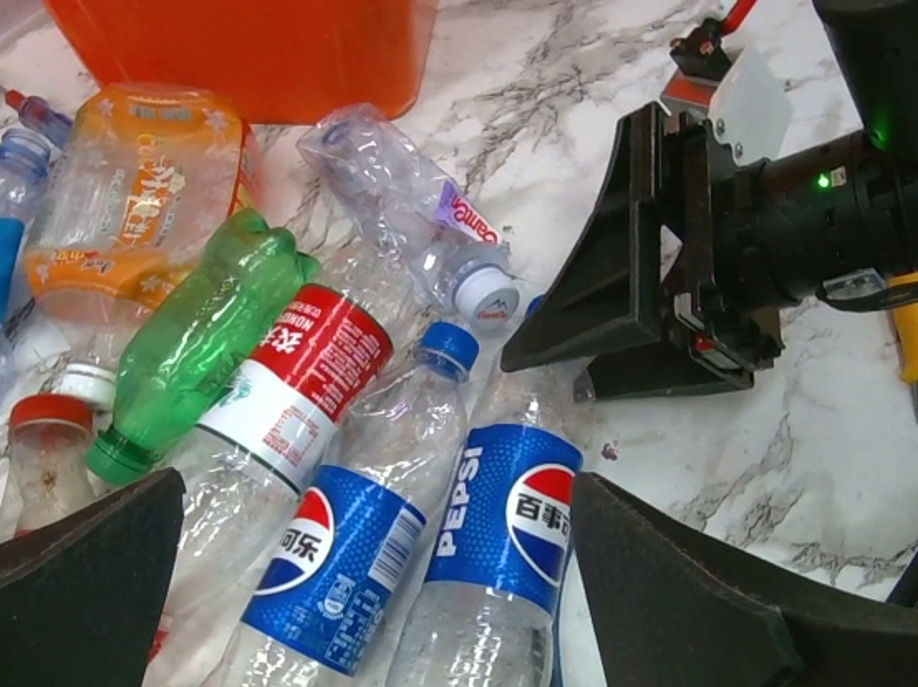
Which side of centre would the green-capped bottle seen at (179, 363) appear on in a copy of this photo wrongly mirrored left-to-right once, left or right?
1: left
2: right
2
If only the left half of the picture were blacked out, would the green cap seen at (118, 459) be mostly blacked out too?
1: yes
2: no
1
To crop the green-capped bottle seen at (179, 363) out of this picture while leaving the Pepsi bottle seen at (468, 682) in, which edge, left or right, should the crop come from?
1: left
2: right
1
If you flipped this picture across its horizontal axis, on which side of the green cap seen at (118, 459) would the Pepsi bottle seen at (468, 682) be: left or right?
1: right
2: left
1
